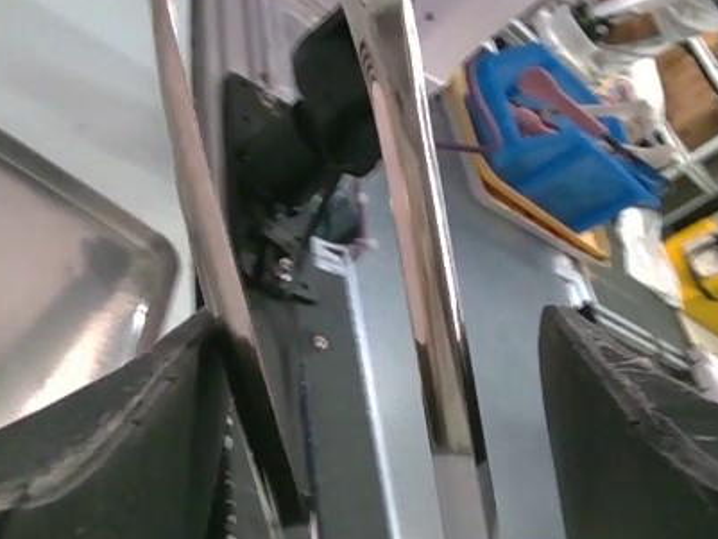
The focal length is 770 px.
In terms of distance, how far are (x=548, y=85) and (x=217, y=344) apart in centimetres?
83.9

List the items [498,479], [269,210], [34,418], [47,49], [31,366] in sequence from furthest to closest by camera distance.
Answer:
1. [498,479]
2. [269,210]
3. [47,49]
4. [31,366]
5. [34,418]

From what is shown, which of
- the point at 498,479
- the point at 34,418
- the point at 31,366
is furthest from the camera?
the point at 498,479

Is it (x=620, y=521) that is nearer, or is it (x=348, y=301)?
(x=620, y=521)

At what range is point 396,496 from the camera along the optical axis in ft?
1.656

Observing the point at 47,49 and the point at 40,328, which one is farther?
the point at 47,49

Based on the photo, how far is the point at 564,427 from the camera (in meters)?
0.126

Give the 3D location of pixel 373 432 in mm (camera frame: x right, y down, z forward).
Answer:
(10, 108, 521)

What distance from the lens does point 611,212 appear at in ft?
3.024

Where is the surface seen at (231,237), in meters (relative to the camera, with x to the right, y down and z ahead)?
(-0.083, -0.022, 0.514)

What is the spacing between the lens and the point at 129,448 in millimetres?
91

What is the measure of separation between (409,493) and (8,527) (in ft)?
1.555

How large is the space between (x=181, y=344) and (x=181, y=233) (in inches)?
15.14

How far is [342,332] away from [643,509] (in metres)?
0.470

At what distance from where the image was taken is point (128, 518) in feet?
0.298

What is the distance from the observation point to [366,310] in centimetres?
58.9

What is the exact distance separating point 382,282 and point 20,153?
0.962 feet

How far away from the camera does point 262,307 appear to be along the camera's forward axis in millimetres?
506

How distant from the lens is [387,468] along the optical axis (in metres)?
0.513

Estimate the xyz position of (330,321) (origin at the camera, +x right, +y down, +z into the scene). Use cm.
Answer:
(-1.9, 3.6, 55.0)

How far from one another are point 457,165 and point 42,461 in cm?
81.6

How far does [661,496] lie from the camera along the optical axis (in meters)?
0.082

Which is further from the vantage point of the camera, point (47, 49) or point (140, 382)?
point (47, 49)
